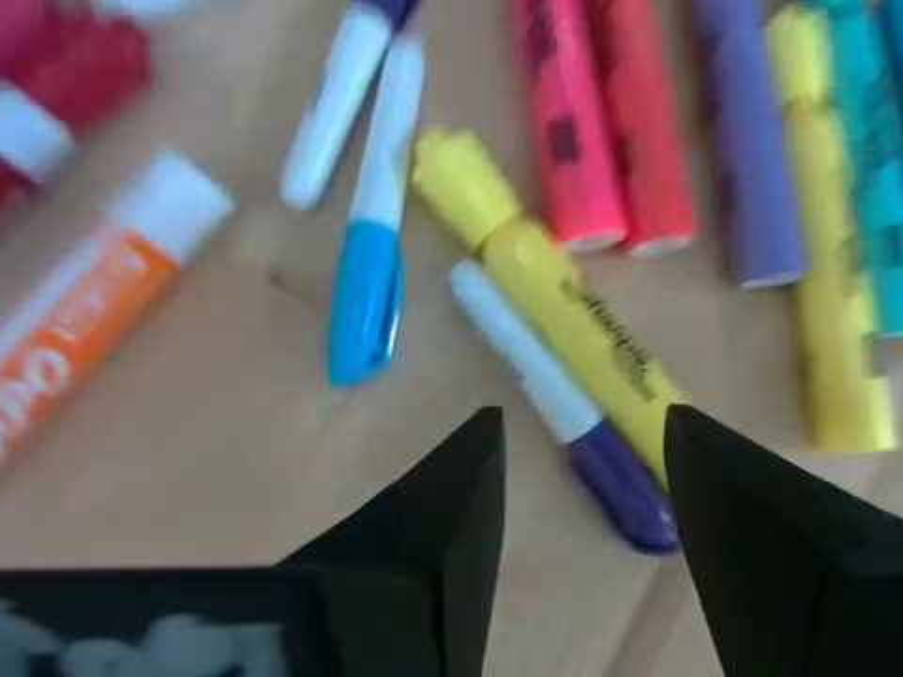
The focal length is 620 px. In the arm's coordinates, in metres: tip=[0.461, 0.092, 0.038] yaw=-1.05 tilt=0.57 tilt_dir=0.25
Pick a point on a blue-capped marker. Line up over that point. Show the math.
Blue-capped marker: at (367, 294)
Spot straight below the gripper: (553, 445)
Error right in the picture ≈ -0.046 m
Error up in the picture ≈ 0.033 m
Picture right, in the arm's axes = (cos(yaw), sin(yaw)) = (cos(-1.05), sin(-1.05)) = (0.498, -0.867)
Picture up, in the arm's axes = (-sin(yaw), cos(yaw)) = (0.867, 0.498)
Move = error right * picture right + error up * picture up = -0.046 * (0.498, -0.867) + 0.033 * (0.867, 0.498) = (0.006, 0.056) m
Target = tip + move = (0.461, 0.092) + (0.006, 0.056) = (0.467, 0.148) m
Distance to move = sqrt(0.006^2 + 0.056^2) = 0.056 m
Lined up before the move (within 0.02 m)? 0.056 >= 0.02, so no
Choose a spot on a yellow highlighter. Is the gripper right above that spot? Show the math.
Yellow highlighter: at (459, 185)
Spot straight below the gripper: (553, 445)
Error right in the picture ≈ -0.025 m
Error up in the picture ≈ 0.061 m
Picture right, in the arm's axes = (cos(yaw), sin(yaw)) = (cos(-1.05), sin(-1.05)) = (0.498, -0.867)
Picture up, in the arm's axes = (-sin(yaw), cos(yaw)) = (0.867, 0.498)
Move = error right * picture right + error up * picture up = -0.025 * (0.498, -0.867) + 0.061 * (0.867, 0.498) = (0.040, 0.052) m
Target = tip + move = (0.461, 0.092) + (0.040, 0.052) = (0.501, 0.144) m
Distance to move = sqrt(0.040^2 + 0.052^2) = 0.066 m
Lined up (within 0.02 m)? 0.066 >= 0.02, so no
